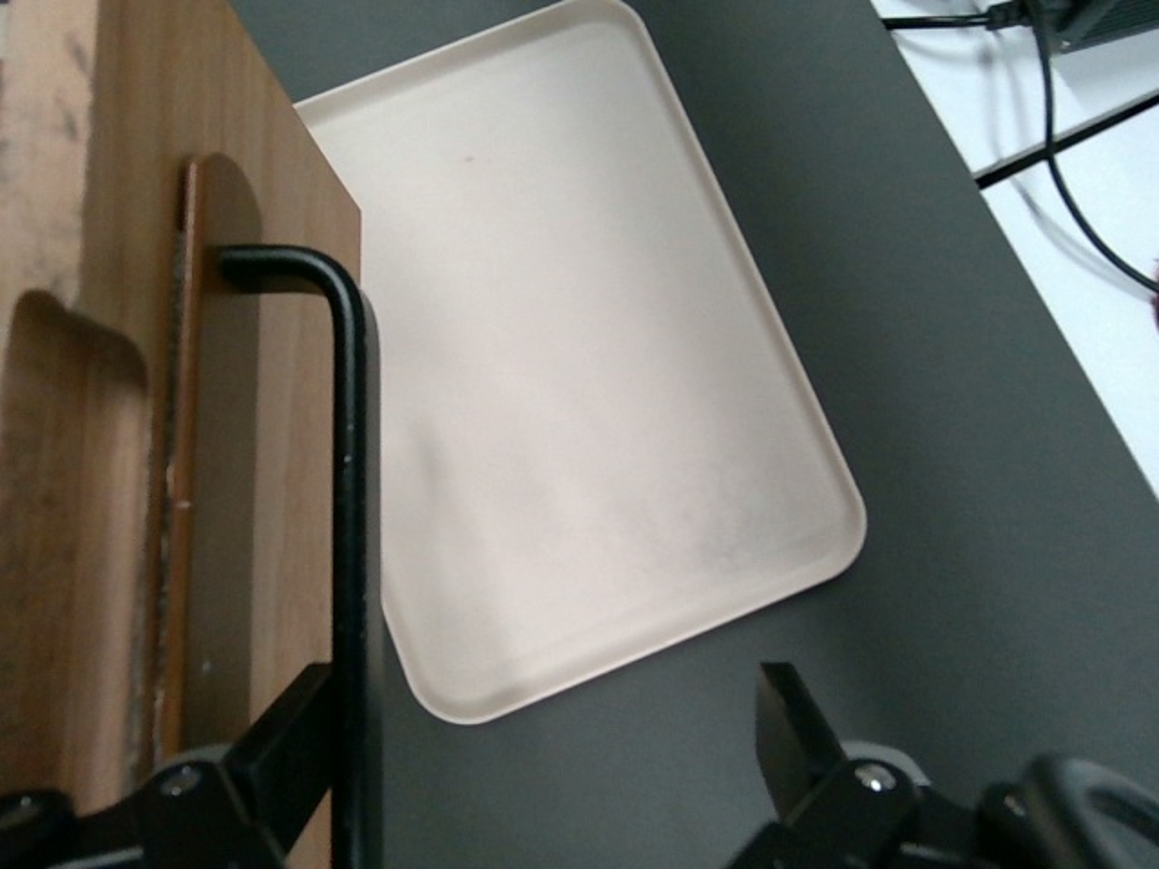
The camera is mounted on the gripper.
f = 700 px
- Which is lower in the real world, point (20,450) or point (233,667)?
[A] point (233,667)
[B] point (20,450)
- A
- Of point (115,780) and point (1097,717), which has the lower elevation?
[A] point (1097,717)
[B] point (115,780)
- A
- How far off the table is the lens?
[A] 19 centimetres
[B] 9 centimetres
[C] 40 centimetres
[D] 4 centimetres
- C
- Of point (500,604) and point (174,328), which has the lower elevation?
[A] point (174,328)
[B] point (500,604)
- B
